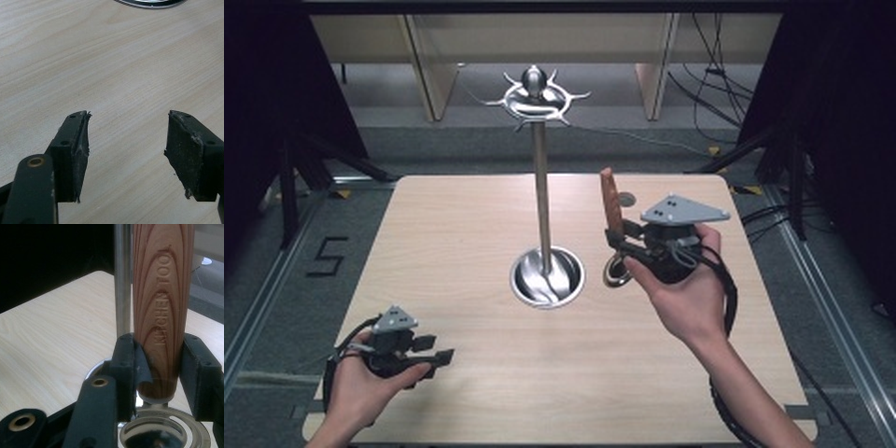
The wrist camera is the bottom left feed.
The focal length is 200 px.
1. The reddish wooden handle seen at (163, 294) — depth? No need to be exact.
8 centimetres
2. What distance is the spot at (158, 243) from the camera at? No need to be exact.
8 centimetres
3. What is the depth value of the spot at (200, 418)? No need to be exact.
8 centimetres
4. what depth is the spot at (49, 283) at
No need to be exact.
140 centimetres
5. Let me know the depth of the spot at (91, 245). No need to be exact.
151 centimetres
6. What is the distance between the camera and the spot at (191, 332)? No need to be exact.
45 centimetres
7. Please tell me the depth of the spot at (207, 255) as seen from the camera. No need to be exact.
146 centimetres
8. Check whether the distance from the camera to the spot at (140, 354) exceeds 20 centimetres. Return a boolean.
false
